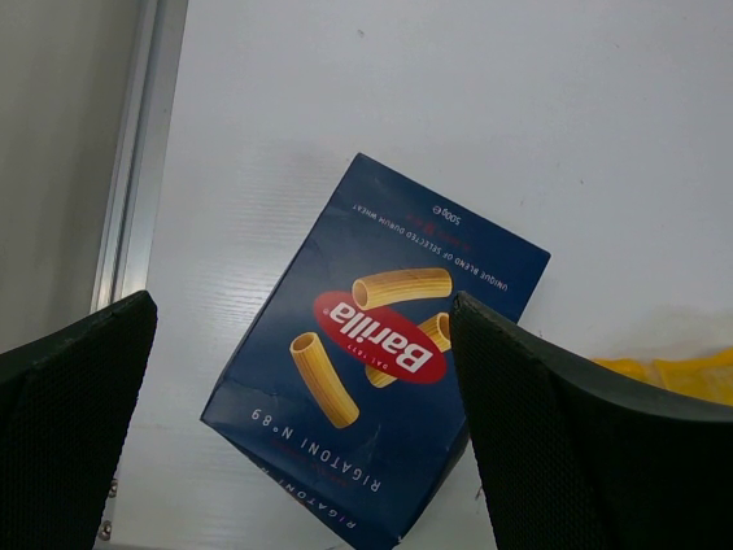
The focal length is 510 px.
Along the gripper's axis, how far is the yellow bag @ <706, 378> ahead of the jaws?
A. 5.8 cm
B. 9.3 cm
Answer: A. 5.8 cm
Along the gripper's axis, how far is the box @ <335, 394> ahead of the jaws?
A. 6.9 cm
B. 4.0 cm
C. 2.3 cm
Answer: B. 4.0 cm
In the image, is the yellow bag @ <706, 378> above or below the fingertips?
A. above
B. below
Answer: B. below
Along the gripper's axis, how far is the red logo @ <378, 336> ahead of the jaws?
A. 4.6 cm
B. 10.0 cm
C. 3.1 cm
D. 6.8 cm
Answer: D. 6.8 cm
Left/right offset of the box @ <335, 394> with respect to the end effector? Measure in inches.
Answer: Right: 0.6 in.
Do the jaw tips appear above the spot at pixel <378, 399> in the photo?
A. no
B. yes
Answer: B. yes
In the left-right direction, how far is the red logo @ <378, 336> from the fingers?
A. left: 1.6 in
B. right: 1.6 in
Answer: B. right: 1.6 in
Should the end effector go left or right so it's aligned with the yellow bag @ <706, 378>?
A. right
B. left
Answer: A. right
